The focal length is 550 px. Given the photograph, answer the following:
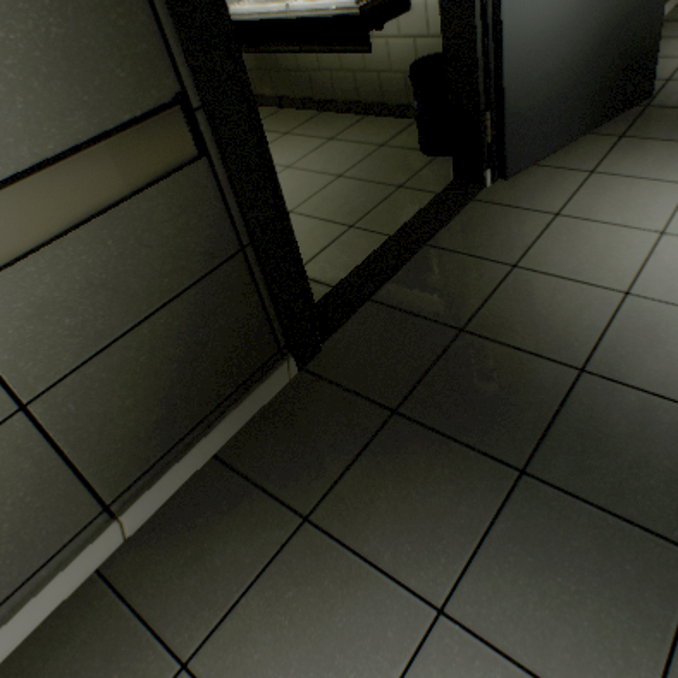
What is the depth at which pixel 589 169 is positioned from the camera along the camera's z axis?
10.1ft

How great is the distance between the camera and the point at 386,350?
7.62 ft

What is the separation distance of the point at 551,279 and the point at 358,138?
2245 millimetres

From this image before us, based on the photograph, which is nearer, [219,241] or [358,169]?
[219,241]

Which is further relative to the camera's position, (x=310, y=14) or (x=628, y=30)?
(x=310, y=14)

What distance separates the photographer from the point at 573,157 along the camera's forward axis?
3214 mm

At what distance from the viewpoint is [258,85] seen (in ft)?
16.6

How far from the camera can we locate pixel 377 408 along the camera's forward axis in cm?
210

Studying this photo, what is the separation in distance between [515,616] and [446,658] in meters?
0.21

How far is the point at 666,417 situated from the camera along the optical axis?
181cm

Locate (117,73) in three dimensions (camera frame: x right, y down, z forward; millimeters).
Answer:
(-576, -699, 1398)

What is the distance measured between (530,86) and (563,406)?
6.18 feet

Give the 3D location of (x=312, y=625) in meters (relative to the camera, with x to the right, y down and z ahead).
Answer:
(-0.07, 0.77, 1.59)

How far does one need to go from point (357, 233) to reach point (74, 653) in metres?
2.22

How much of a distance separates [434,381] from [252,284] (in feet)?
2.58

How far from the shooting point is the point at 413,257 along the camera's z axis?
9.13 ft

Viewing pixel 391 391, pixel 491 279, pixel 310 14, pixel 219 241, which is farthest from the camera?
pixel 310 14

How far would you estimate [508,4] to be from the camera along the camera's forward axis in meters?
2.52

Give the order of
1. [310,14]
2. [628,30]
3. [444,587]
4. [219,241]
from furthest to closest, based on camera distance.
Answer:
[310,14] > [628,30] > [219,241] > [444,587]

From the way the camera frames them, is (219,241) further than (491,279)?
No

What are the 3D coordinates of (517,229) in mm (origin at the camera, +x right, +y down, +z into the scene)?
(921, -573, 2775)

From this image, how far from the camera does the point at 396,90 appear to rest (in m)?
4.12

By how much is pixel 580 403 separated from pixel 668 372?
342mm
